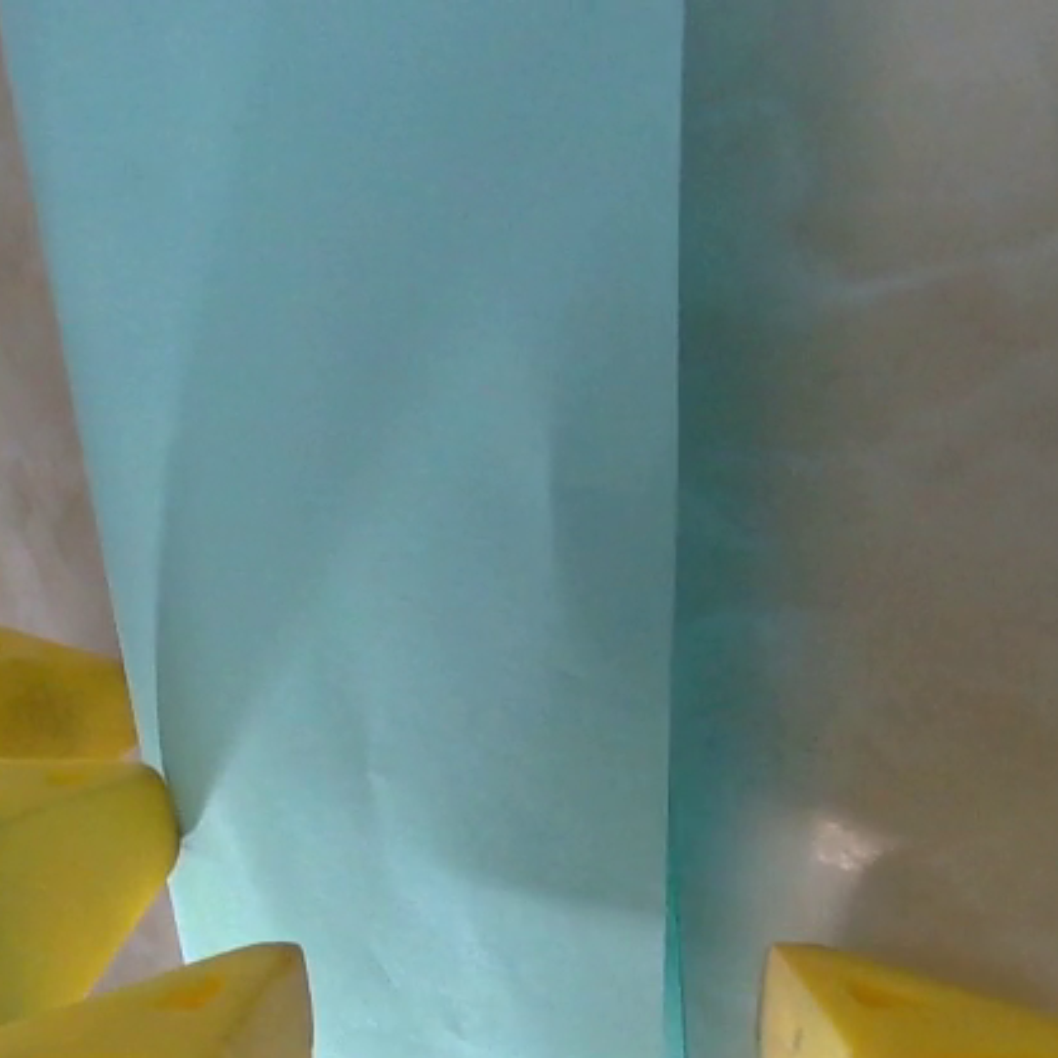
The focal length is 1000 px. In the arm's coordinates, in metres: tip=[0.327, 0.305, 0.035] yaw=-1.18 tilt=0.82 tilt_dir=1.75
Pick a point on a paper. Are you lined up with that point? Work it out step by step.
Paper: pixel (363, 239)
Spot straight below the gripper: (684, 901)
Gap right in the picture: about -0.039 m
Gap up in the picture: about 0.069 m
Picture right, in the arm's axes = (cos(yaw), sin(yaw)) = (cos(-1.18), sin(-1.18)) = (0.381, -0.925)
Picture up, in the arm's axes = (-sin(yaw), cos(yaw)) = (0.925, 0.381)
Move = gap right * picture right + gap up * picture up = -0.039 * (0.381, -0.925) + 0.069 * (0.925, 0.381) = (0.049, 0.062) m
Target = tip + move = (0.327, 0.305) + (0.049, 0.062) = (0.376, 0.367) m
Distance to move = sqrt(0.049^2 + 0.062^2) = 0.079 m
Lined up (within 0.02 m)? 0.079 >= 0.02, so no
